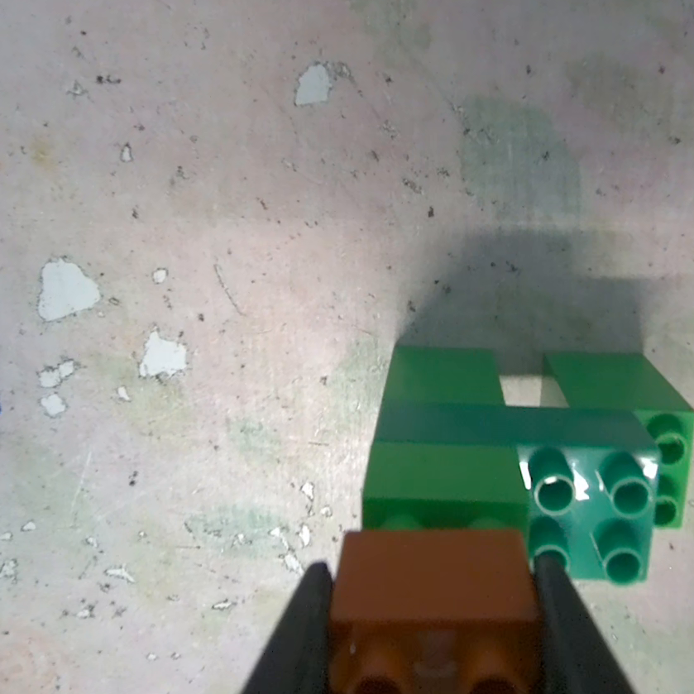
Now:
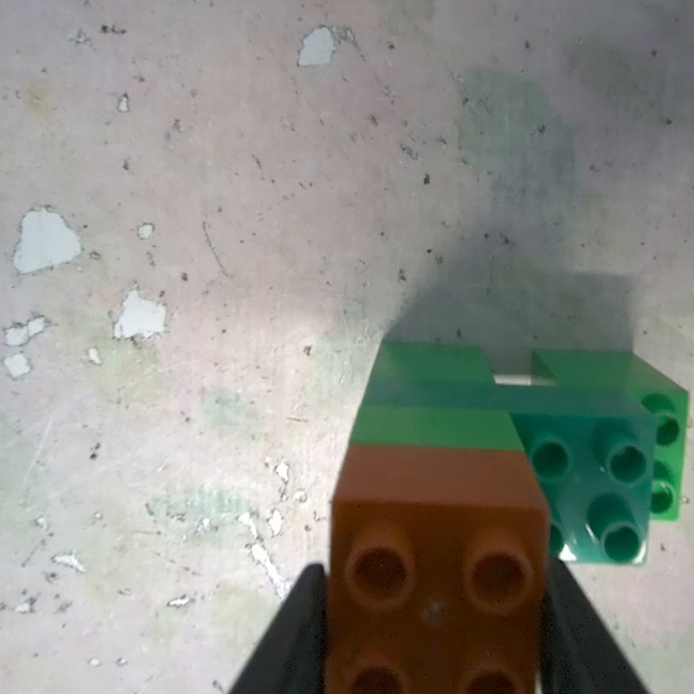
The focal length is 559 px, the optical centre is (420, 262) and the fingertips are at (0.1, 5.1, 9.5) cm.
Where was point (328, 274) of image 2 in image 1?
[339, 308]
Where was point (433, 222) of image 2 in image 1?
[438, 253]
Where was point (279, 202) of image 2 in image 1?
[287, 241]
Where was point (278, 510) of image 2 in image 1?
[306, 525]
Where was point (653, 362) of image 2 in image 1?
[663, 374]
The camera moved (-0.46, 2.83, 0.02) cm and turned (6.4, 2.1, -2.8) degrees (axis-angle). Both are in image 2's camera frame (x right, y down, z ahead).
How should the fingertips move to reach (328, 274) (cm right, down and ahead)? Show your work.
In image 1: (339, 308)
Lens distortion: small
Without the rotation = (339, 308) rotated by (-6.4, -2.1, 2.8) degrees = (313, 368)
Parallax in y = 368 - 274 = 94 px
Pixels from centre = 368 - 262 = 106 px
Depth = (focal length * move down - pixels from centre * move ahead) / parallax = (559 * 2.83 - 106 * 0.02) / 94 = (1581.97 - 2.12) / 94 = 1579.85 / 94 = 16.8 cm
Right of the camera = (x - centre x) * depth / focal length = (328 - 420) * 16.8 / 559 = -2.8 cm
Down from the camera = (y - centre y) * depth / focal length = (274 - 262) * 16.8 / 559 = 0.4 cm
Offset = (right, down, depth) - fingertips = (-2.8, 0.4, 16.8) - (0.1, 5.1, 9.5) = (-2.9, -4.7, 7.3) cm
Would the fingertips close on that exact spot? no
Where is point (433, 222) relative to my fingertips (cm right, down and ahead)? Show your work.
In image 1: (438, 253)
Lens distortion: small
Without the rotation = (438, 253) rotated by (-6.4, -2.1, 2.8) degrees = (416, 316)
Parallax in y = 316 - 222 = 94 px
Pixels from centre = 316 - 262 = 54 px
Depth = (focal length * move down - pixels from centre * move ahead) / parallax = (559 * 2.83 - 54 * 0.02) / 94 = (1581.97 - 1.08) / 94 = 1580.89 / 94 = 16.8 cm
Right of the camera = (x - centre x) * depth / focal length = (433 - 420) * 16.8 / 559 = 0.4 cm
Down from the camera = (y - centre y) * depth / focal length = (222 - 262) * 16.8 / 559 = -1.2 cm
Offset = (right, down, depth) - fingertips = (0.4, -1.2, 16.8) - (0.1, 5.1, 9.5) = (0.3, -6.3, 7.3) cm
Would the fingertips close on that exact spot? no
